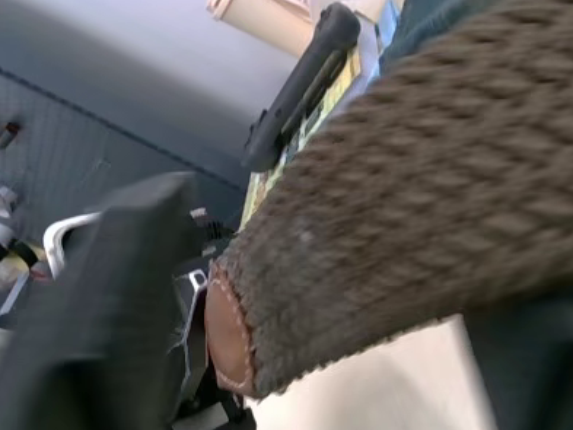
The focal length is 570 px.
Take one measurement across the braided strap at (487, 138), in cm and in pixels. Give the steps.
Real size ≈ 3.3 cm
Endpoints: (455, 30), (534, 289)
Apparent size = √((534 - 455)² + (289 - 30)²) = 271 px
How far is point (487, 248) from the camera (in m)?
0.062
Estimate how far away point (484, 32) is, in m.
0.069
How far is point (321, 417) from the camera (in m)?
0.387
